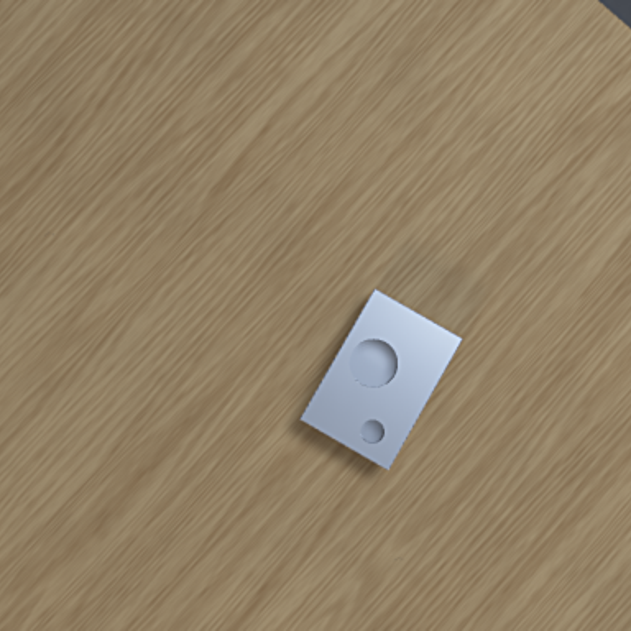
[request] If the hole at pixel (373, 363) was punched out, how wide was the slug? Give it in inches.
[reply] 1.0 inches
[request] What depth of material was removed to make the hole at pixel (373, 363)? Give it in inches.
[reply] 0.3 inches
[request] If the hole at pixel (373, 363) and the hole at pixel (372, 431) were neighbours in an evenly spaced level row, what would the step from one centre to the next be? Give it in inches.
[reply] 1.4 inches
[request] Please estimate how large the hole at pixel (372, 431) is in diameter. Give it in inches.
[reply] 0.5 inches
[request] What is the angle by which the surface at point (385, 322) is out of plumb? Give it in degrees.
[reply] 90°
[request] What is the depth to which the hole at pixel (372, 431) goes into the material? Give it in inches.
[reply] 0.3 inches
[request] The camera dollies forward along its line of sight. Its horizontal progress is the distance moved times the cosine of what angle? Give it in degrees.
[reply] 85°
